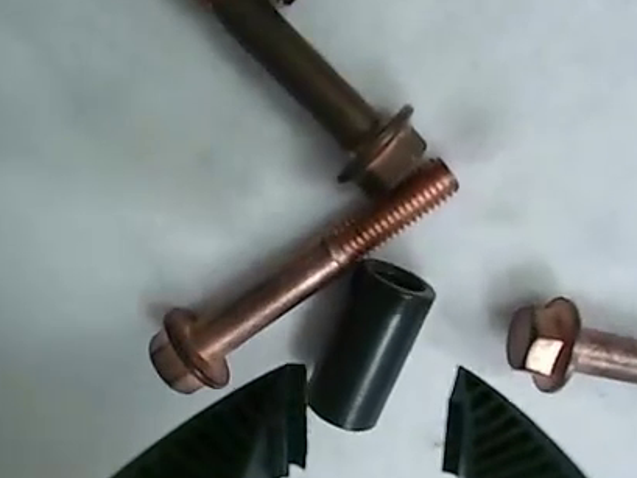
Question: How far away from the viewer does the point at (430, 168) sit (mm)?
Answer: 139 millimeters

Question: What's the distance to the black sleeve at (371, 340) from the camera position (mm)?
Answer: 141 millimeters

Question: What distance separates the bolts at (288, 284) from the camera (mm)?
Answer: 144 millimeters

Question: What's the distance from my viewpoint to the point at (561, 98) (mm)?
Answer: 141 millimeters

